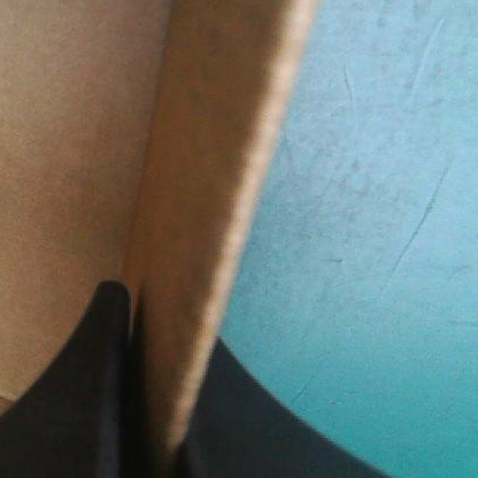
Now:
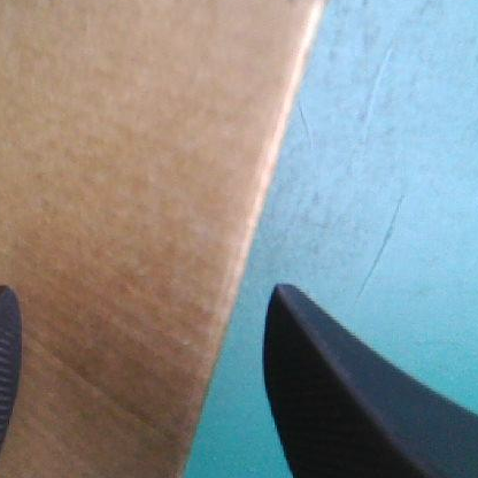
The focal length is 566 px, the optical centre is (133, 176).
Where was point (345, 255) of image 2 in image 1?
[383, 225]
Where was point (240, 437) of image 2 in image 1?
hidden
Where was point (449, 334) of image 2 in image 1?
out of view
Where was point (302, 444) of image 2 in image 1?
on the gripper
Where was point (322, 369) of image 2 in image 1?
on the gripper
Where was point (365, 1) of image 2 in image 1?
out of view
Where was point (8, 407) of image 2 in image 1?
on the gripper
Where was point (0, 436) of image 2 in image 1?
on the gripper
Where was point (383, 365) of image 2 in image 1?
on the gripper
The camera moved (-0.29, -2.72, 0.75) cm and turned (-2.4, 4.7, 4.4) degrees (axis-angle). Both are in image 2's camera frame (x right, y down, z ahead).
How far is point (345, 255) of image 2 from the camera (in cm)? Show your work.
In image 1: (383, 225)
Lens distortion: small
With the camera's turn undone = (383, 225) rotated by (2.4, -4.7, -4.4) degrees = (331, 183)
Shift in y = 183 - 255 = -72 px
Pixels from centre = 183 - 176 = 7 px
Depth = (focal length * move down - pixels from centre * move ahead) / shift = (566 * (-2.72) - 7 * 0.75) / (-72) = (-1539.52 - 5.25) / (-72) = -1544.77 / (-72) = 21.5 cm
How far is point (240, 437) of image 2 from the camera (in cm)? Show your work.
In image 1: hidden, so can't triangulate
Depth by eye ~ 22.9 cm
